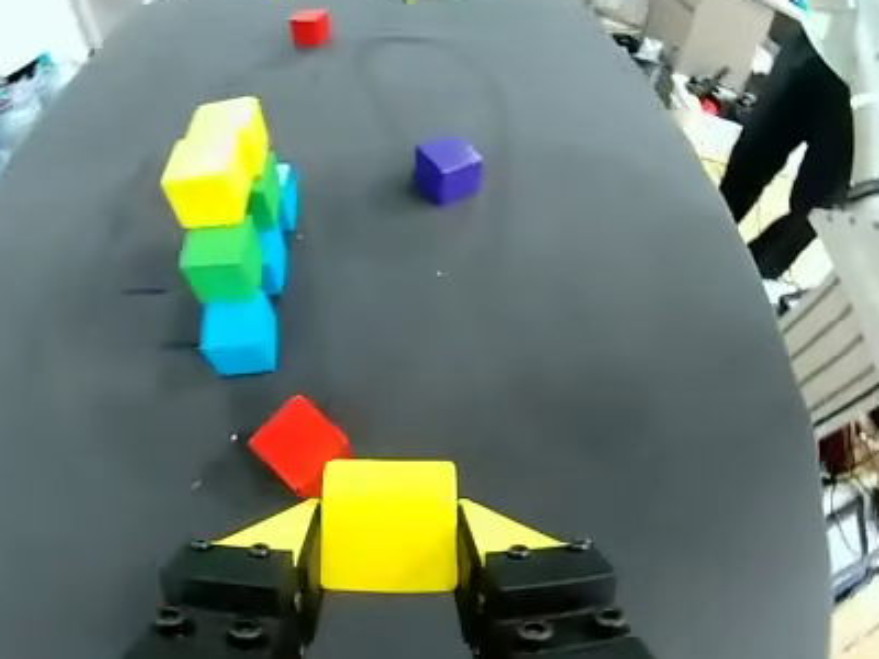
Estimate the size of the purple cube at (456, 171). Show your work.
Physical size ≈ 4.1 cm
Endpoints: (416, 171), (482, 171)
Size in the image = 482 - 416 = 66 px
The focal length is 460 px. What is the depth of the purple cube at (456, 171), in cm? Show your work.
Distance from the camera = focal length · physical size / size in the image = 460 · 4.1 / 66 = 28.6 cm
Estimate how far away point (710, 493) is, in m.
0.19
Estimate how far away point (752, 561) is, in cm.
16.7
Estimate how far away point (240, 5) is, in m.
0.50
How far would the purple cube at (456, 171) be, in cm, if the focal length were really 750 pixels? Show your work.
Distance from the camera = focal length · physical size / size in the image = 750 · 4.1 / 66 = 46.6 cm
